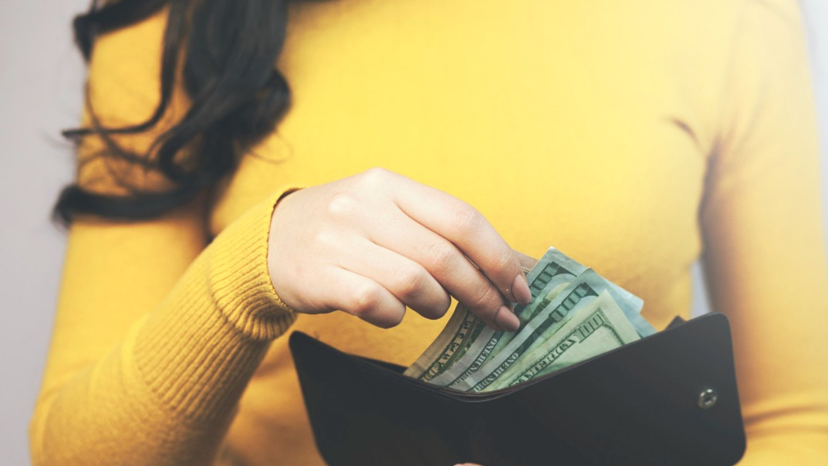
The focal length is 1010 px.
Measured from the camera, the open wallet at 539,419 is 42.5 cm away.
